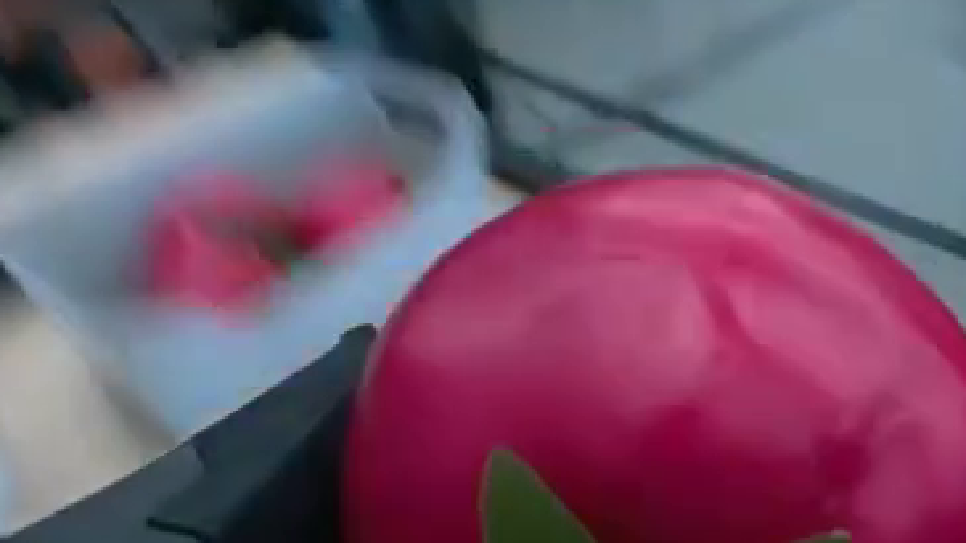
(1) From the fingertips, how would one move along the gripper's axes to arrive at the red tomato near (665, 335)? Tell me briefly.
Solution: The fingertips need to go 0.5 centimeters to the left, 2.4 centimeters up and 3.4 centimeters back.
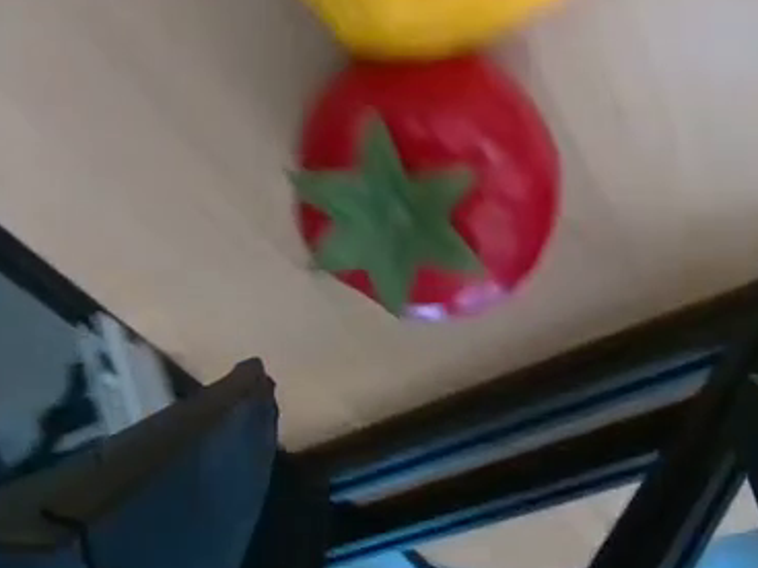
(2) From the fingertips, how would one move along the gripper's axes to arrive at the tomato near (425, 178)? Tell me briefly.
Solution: The fingertips need to go 1.7 centimeters to the left, 2.6 centimeters up and 4.7 centimeters forward.
